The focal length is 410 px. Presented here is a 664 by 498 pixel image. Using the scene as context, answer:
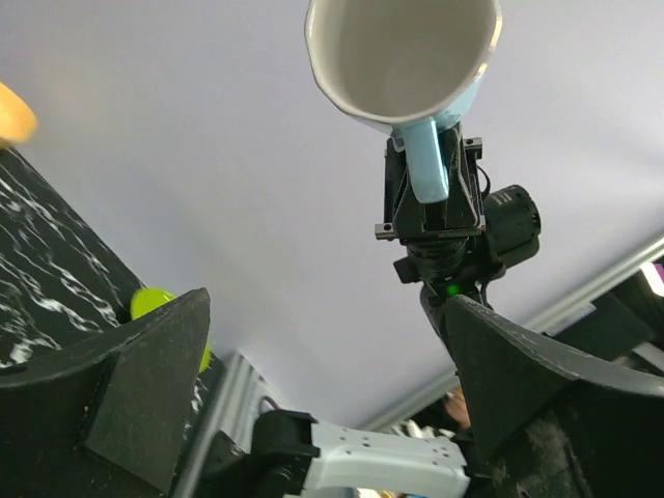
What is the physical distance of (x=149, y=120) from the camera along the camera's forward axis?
25.65 inches

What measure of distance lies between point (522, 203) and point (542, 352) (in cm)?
31.3

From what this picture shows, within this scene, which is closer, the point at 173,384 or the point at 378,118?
the point at 173,384

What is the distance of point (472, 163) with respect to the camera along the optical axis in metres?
0.318

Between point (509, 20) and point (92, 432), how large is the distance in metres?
0.747

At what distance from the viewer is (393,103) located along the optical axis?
19.7 cm

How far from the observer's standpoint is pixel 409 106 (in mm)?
195

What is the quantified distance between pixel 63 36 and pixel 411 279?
2.099 ft

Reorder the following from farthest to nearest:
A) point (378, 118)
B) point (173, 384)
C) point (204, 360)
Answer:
point (204, 360)
point (378, 118)
point (173, 384)

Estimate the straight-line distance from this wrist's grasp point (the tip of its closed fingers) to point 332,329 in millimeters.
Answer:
641

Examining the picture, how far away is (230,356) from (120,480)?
708 mm

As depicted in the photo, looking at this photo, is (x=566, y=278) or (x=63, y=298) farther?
(x=566, y=278)

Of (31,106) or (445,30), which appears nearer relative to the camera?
(445,30)

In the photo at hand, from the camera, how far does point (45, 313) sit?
45.1 cm

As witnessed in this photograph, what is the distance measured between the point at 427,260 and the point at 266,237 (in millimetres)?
411

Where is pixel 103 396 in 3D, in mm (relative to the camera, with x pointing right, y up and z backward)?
(-45, -28, -78)

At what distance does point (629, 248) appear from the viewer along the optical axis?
0.756 meters

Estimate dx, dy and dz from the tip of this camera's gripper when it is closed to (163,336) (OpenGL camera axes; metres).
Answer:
(-0.043, -0.003, 0.044)

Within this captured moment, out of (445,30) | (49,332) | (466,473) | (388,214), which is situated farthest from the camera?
(466,473)

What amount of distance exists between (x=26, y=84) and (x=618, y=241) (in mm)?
1051

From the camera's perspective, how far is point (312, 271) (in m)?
0.741

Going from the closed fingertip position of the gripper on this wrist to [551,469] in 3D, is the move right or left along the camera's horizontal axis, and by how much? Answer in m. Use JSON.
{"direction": "right", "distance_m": 0.045}

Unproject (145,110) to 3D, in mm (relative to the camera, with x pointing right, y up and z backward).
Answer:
(-303, 229, -647)

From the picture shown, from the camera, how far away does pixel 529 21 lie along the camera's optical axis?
0.624 m

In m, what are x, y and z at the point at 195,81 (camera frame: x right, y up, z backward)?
(-0.220, 0.273, -0.640)

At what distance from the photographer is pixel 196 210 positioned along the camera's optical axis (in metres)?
0.696

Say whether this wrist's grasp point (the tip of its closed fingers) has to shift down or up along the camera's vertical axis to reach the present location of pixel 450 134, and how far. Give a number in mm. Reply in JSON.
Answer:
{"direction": "up", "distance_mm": 85}
